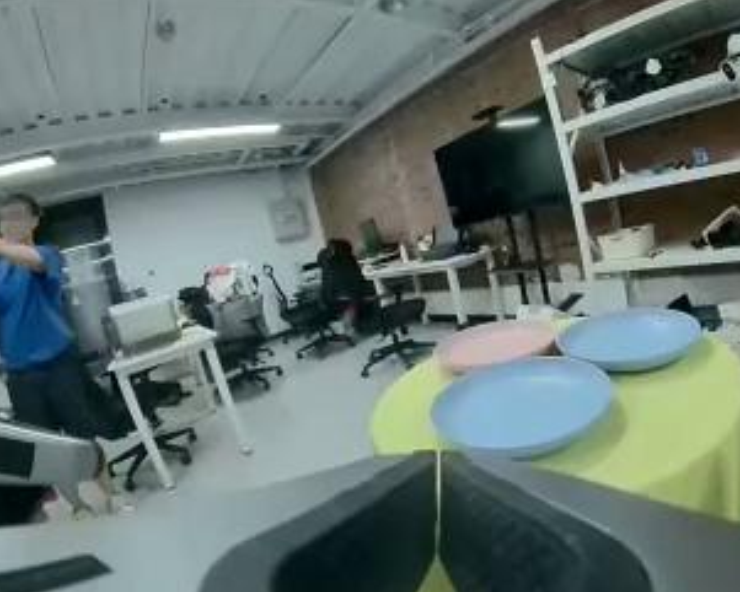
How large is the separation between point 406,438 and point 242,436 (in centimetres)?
198.0

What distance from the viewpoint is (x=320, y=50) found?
3.04 m

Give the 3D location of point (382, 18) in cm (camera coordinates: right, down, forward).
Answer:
(1.6, -205.3, 235.1)

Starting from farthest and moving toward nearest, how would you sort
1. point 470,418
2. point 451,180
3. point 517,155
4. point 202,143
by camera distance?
1. point 202,143
2. point 451,180
3. point 517,155
4. point 470,418

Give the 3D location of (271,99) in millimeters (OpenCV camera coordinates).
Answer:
(-1162, -2165, 3861)

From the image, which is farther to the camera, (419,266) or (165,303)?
(419,266)

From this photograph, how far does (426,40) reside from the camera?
10.020 ft

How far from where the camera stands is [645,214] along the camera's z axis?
202.6 centimetres

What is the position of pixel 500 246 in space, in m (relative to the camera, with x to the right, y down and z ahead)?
(1.165, -0.441, 3.171)

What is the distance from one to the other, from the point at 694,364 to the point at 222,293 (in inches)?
146.42

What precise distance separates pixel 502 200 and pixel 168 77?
2992 millimetres

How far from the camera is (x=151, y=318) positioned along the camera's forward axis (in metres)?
1.96

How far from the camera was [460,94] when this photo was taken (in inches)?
120.63

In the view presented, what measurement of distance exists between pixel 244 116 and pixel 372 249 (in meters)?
2.05

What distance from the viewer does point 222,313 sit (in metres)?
3.58

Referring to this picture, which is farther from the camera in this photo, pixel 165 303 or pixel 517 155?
pixel 517 155

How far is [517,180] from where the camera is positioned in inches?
93.27

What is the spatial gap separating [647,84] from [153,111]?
4103 millimetres

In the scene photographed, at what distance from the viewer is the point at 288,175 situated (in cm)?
586.2

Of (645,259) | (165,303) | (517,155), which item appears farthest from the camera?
(517,155)

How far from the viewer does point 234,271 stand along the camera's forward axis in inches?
142.15

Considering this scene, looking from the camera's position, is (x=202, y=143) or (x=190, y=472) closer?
(x=190, y=472)

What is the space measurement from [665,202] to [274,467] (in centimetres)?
290.7
